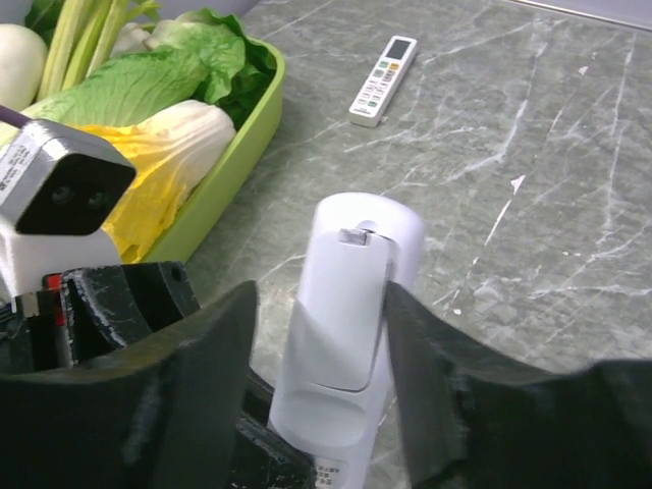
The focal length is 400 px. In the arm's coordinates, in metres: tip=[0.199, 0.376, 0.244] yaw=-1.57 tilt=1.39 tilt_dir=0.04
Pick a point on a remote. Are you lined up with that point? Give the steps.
Remote: pixel (370, 104)
Spot straight below the gripper: (320, 294)
Error right in the image ≈ 0.008 m
Error up in the image ≈ 0.330 m
Image right, in the arm's axes = (cos(yaw), sin(yaw)) = (cos(-1.57), sin(-1.57)) = (0.001, -1.000)
Image up, in the arm's axes = (-sin(yaw), cos(yaw)) = (1.000, 0.001)
Move = error right × image right + error up × image up = 0.008 × (0.001, -1.000) + 0.330 × (1.000, 0.001) = (0.330, -0.008) m
Target = tip + move = (0.199, 0.376) + (0.330, -0.008) = (0.529, 0.368) m
Length of the move = √(0.330² + (-0.008)²) = 0.330 m
Lined up (within 0.02 m)? 0.330 ≥ 0.02, so no
